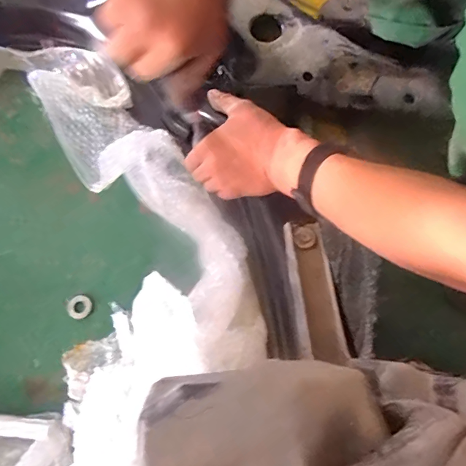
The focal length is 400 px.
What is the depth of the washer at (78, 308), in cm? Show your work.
Edge pixels: (65, 307), (93, 307)
True size ≈ 3.5 cm
Apparent size = 93 - 65 = 28 px
Depth = focal length × true size / apparent size = 400 × 3.5 / 28 = 50.0 cm
